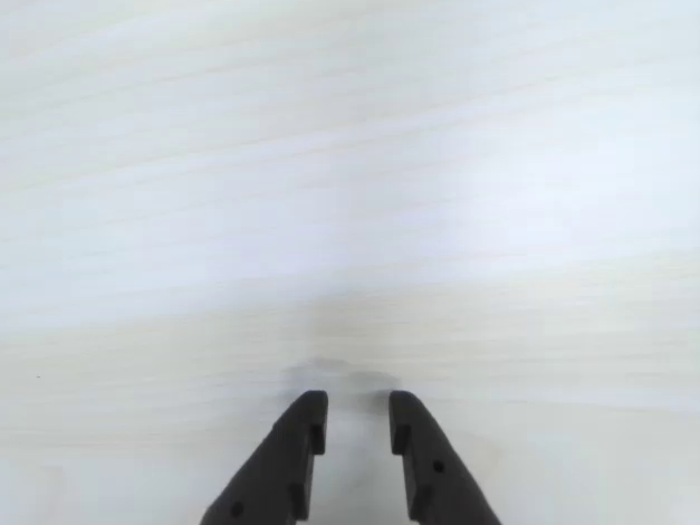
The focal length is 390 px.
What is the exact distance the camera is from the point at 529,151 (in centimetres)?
12.5

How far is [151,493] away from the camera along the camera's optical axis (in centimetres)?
13.3

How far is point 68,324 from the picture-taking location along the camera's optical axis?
0.136 metres

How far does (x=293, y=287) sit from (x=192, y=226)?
4.2 centimetres

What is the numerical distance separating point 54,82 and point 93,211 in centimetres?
5.1

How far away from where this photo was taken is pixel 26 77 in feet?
0.463

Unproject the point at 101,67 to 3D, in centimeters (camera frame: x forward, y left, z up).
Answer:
(13.8, 9.0, 7.0)

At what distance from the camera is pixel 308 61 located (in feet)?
0.434

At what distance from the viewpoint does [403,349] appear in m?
0.127

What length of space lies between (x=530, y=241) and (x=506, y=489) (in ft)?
0.258

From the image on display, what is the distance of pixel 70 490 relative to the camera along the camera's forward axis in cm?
13.5

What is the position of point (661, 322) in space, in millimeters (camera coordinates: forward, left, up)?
(122, -92, -18)

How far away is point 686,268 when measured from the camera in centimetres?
12.1

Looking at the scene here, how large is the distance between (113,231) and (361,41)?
107 mm

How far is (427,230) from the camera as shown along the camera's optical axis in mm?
127

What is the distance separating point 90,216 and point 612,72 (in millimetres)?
177

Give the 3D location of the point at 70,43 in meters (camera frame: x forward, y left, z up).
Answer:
(0.140, 0.103, 0.081)

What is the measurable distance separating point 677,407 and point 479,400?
57mm
